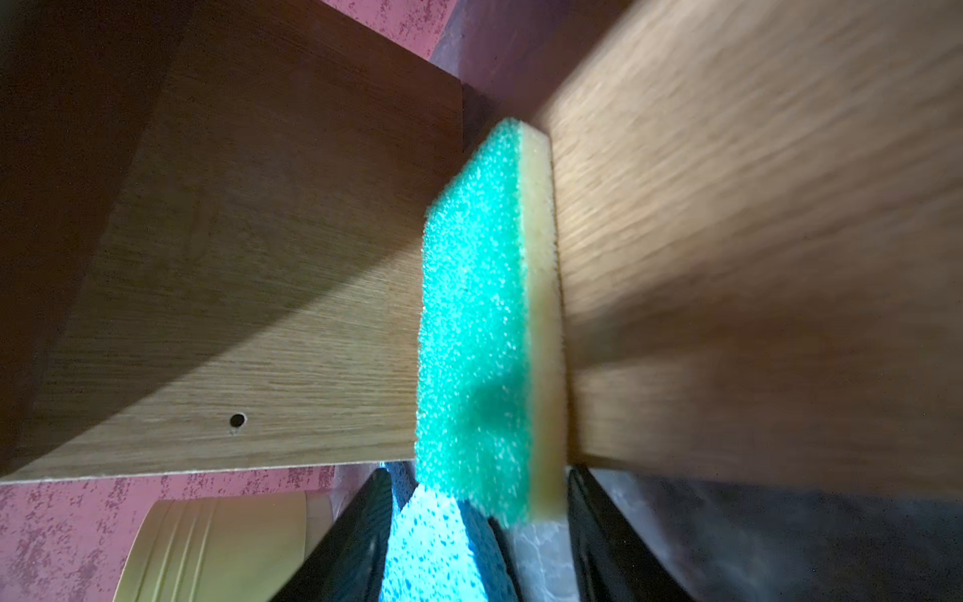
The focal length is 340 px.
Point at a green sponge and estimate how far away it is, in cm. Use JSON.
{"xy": [489, 448], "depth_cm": 10.2}
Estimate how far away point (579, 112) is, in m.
0.12
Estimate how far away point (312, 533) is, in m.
0.29
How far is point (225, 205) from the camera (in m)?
0.16
